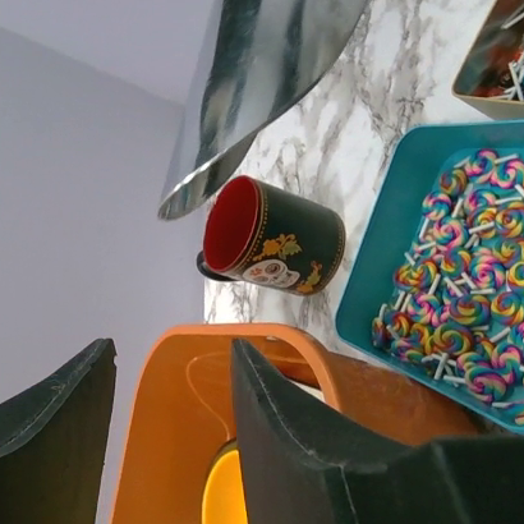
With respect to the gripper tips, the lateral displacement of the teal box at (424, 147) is 20.1 cm to the right.
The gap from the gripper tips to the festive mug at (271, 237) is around 34.5 cm.
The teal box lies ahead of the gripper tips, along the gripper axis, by 26.8 cm.
